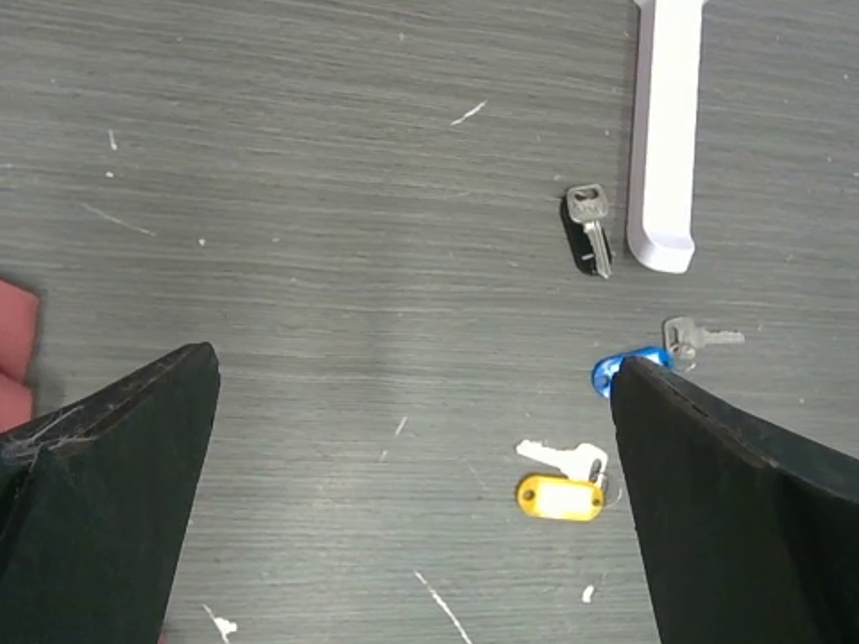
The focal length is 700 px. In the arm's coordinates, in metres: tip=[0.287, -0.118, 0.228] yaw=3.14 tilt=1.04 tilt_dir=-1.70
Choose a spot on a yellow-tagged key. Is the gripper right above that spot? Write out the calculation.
Yellow-tagged key: at (559, 498)
Spot straight below the gripper: (326, 376)
Offset right in the picture ~ 0.124 m
Offset up in the picture ~ -0.064 m
Picture right, in the arm's axes = (cos(yaw), sin(yaw)) = (cos(3.14), sin(3.14)) = (-1.000, 0.002)
Picture up, in the arm's axes = (-sin(yaw), cos(yaw)) = (-0.002, -1.000)
Move = offset right * picture right + offset up * picture up = 0.124 * (-1.000, 0.002) + (-0.064) * (-0.002, -1.000) = (-0.124, 0.064) m
New position = tip + move = (0.287, -0.118) + (-0.124, 0.064) = (0.163, -0.054) m
Length of the move = sqrt((-0.124)**2 + 0.064**2) = 0.140 m
Lined up (within 0.02 m)? 0.140 >= 0.02, so no
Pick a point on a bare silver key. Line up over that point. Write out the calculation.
Bare silver key: at (587, 203)
Spot straight below the gripper: (326, 376)
Offset right in the picture ~ 0.142 m
Offset up in the picture ~ 0.097 m
Picture right, in the arm's axes = (cos(yaw), sin(yaw)) = (cos(3.14), sin(3.14)) = (-1.000, 0.002)
Picture up, in the arm's axes = (-sin(yaw), cos(yaw)) = (-0.002, -1.000)
Move = offset right * picture right + offset up * picture up = 0.142 * (-1.000, 0.002) + 0.097 * (-0.002, -1.000) = (-0.142, -0.097) m
New position = tip + move = (0.287, -0.118) + (-0.142, -0.097) = (0.145, -0.215) m
Length of the move = sqrt((-0.142)**2 + (-0.097)**2) = 0.172 m
Lined up already (within 0.02 m)? 0.172 >= 0.02, so no
